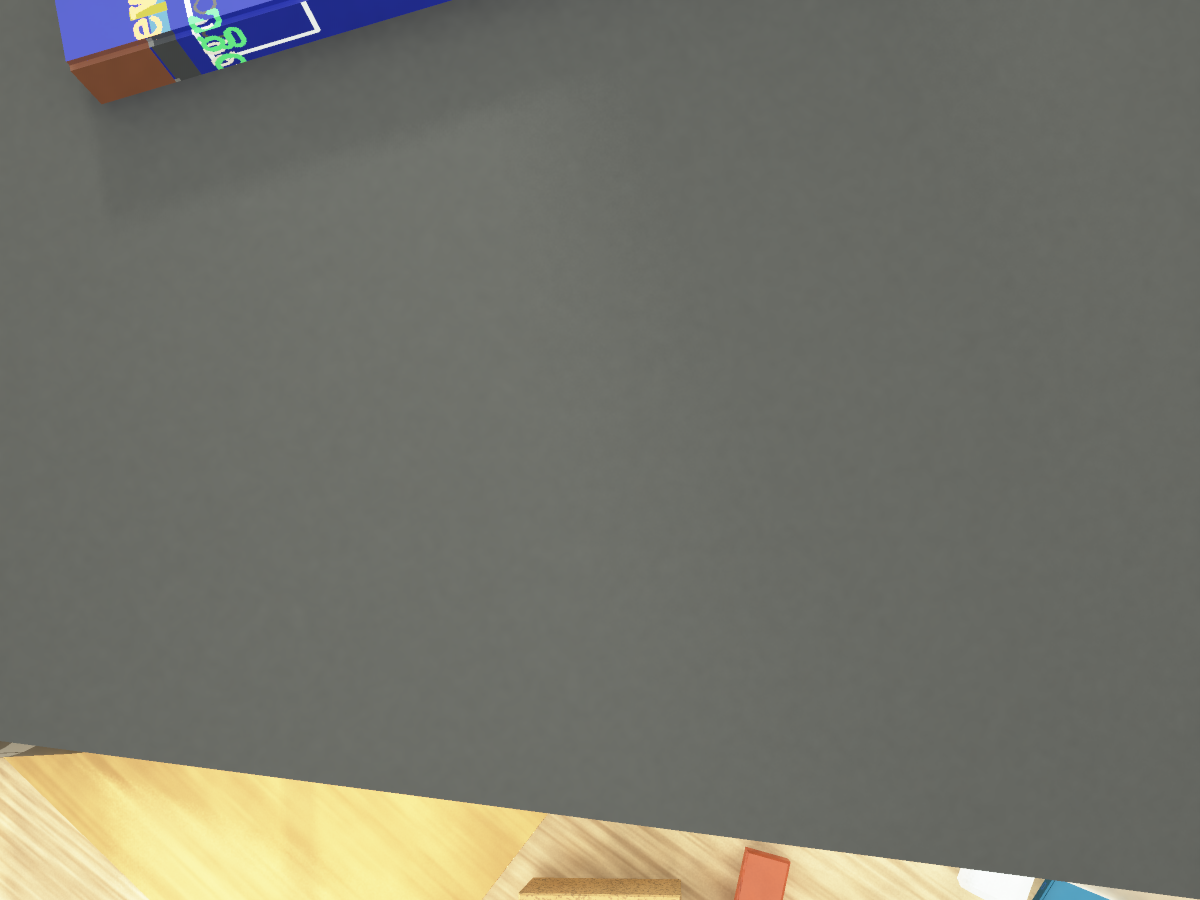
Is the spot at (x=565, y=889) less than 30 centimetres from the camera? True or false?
False
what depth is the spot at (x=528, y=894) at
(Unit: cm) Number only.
47.1
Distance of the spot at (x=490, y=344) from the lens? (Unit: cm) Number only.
15.8
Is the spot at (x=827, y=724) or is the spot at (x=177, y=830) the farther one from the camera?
spot at (x=177, y=830)
